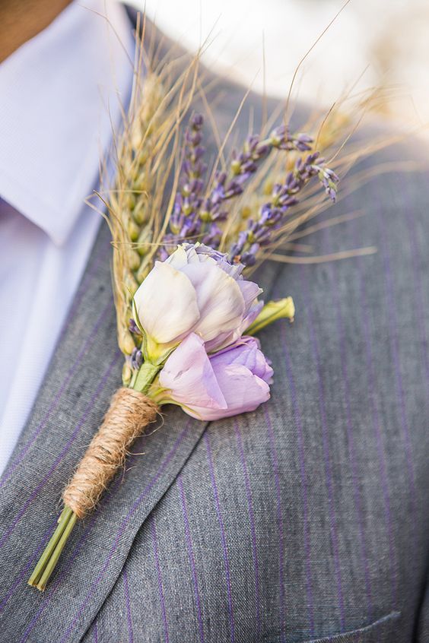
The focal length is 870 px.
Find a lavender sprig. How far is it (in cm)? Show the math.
Location: (233, 185)
Edge pixels: (160, 249), (318, 153)
Apparent size = √((318 − 160)² + (249 − 153)²) = 185 px
Actual size ≈ 5.2 cm
Distance = focal length × actual size / apparent size = 870 × 5.2 / 185 = 24.5 cm
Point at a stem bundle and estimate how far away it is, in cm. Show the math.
Location: (96, 471)
Edge pixels: (33, 585), (139, 392)
Apparent size = √((139 − 33)² + (585 − 392)²) = 220 px
Actual size ≈ 5.8 cm
Distance = focal length × actual size / apparent size = 870 × 5.8 / 220 = 22.9 cm
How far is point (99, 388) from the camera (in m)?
0.25
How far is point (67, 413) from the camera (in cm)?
24.8
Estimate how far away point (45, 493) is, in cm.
23.9
